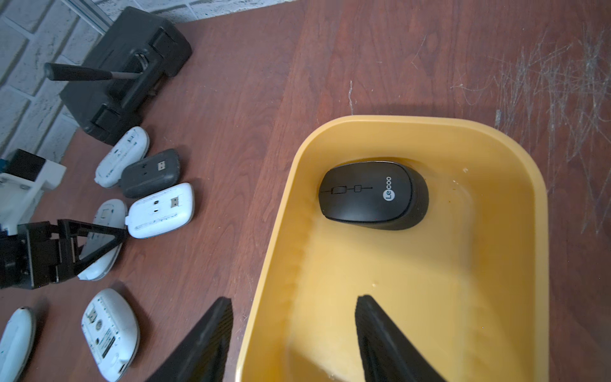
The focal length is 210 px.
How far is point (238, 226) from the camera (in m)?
0.266
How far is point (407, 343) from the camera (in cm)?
7.1
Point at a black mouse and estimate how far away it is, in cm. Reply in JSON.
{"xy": [374, 194], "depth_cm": 18.7}
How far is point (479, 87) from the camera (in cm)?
21.9
